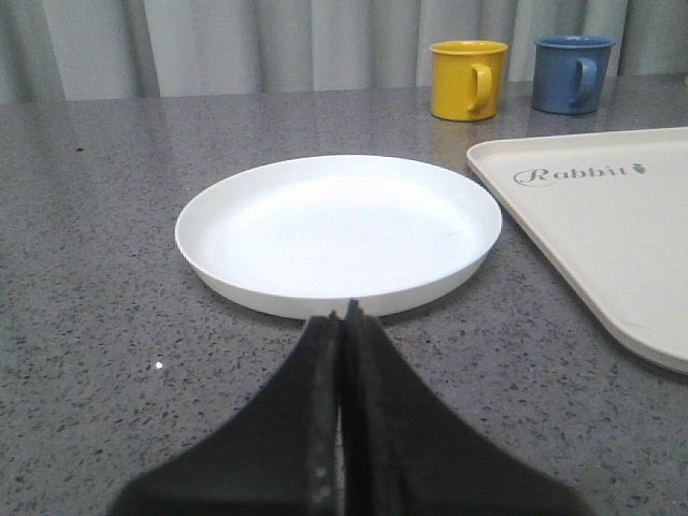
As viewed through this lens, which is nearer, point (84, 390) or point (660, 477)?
point (660, 477)

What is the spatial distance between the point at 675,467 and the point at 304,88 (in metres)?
0.62

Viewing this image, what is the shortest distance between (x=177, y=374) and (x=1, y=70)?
0.62 metres

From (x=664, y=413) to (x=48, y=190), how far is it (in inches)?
16.46

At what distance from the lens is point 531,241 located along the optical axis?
0.31 metres

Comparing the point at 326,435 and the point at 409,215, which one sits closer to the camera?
the point at 326,435

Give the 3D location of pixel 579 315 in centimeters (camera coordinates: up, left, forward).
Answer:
(-3.7, -10.8, 24.4)

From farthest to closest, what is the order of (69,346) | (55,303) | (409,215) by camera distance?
(409,215) → (55,303) → (69,346)

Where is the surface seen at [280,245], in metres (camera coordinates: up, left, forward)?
(-0.007, 0.039, 0.314)

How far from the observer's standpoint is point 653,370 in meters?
0.21

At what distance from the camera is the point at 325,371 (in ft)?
0.30

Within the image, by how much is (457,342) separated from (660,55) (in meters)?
0.68

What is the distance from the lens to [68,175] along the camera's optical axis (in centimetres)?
43.7

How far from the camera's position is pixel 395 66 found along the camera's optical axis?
2.299ft

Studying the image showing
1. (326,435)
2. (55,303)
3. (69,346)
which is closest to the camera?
(326,435)

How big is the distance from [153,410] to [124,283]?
0.338 ft

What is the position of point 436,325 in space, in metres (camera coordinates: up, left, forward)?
(-0.042, -0.042, 0.241)

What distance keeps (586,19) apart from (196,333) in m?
0.68

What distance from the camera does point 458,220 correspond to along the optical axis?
1.073 ft

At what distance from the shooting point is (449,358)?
0.22 m

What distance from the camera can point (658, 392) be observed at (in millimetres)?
200

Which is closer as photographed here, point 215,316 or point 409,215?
point 215,316

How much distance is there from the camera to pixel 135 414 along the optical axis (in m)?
0.20
